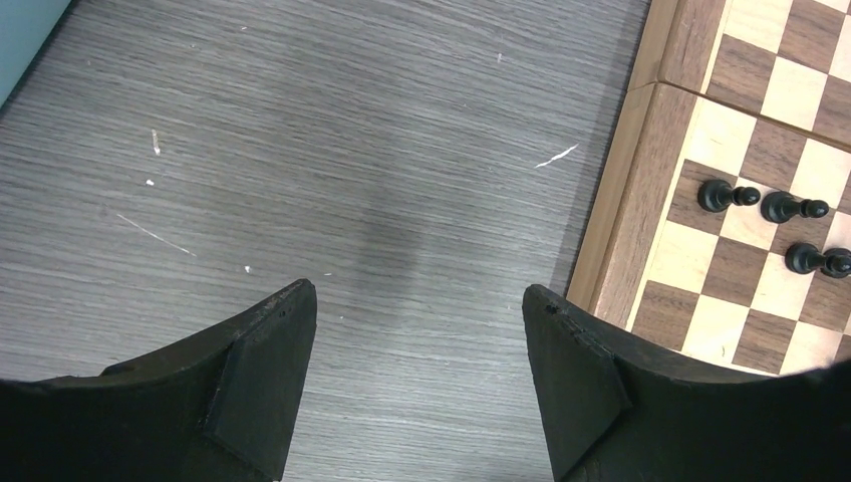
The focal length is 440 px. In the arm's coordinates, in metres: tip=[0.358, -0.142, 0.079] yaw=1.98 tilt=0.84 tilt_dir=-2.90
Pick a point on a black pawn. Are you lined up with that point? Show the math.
Black pawn: at (717, 193)
Where the gripper would land if lowered straight down: (395, 274)
Error right in the picture ≈ 0.144 m
Error up in the picture ≈ 0.039 m
Picture right, in the arm's axes = (cos(yaw), sin(yaw)) = (cos(1.98), sin(1.98)) = (-0.398, 0.917)
Picture up, in the arm's axes = (-sin(yaw), cos(yaw)) = (-0.917, -0.398)
Move = error right × picture right + error up × picture up = 0.144 × (-0.398, 0.917) + 0.039 × (-0.917, -0.398) = (-0.093, 0.117) m
Goal = tip + move = (0.358, -0.142) + (-0.093, 0.117) = (0.265, -0.025) m
Distance to move = √((-0.093)² + 0.117²) = 0.149 m
Lined up (within 0.02 m)? 0.149 ≥ 0.02, so no
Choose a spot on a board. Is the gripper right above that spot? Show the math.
Board: at (683, 278)
Where the gripper would land if lowered straight down: (395, 274)
Error right in the picture ≈ 0.135 m
Error up in the picture ≈ -0.002 m
Picture right, in the arm's axes = (cos(yaw), sin(yaw)) = (cos(1.98), sin(1.98)) = (-0.398, 0.917)
Picture up, in the arm's axes = (-sin(yaw), cos(yaw)) = (-0.917, -0.398)
Move = error right × picture right + error up × picture up = 0.135 × (-0.398, 0.917) + (-0.002) × (-0.917, -0.398) = (-0.052, 0.125) m
Goal = tip + move = (0.358, -0.142) + (-0.052, 0.125) = (0.306, -0.017) m
Distance to move = √((-0.052)² + 0.125²) = 0.135 m
Lined up (within 0.02 m)? 0.135 ≥ 0.02, so no
